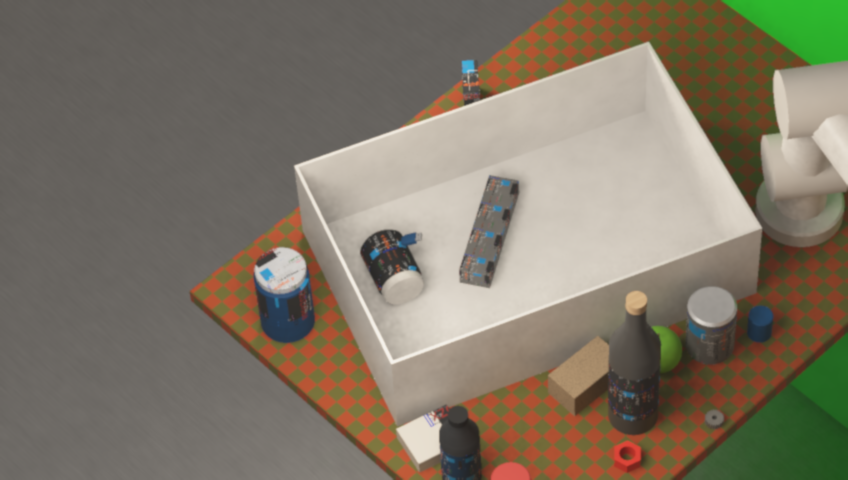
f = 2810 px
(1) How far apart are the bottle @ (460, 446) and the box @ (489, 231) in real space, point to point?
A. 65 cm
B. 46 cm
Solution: B
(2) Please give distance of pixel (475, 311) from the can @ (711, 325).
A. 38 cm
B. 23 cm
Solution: A
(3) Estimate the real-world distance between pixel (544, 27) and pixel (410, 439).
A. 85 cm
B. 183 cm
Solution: A
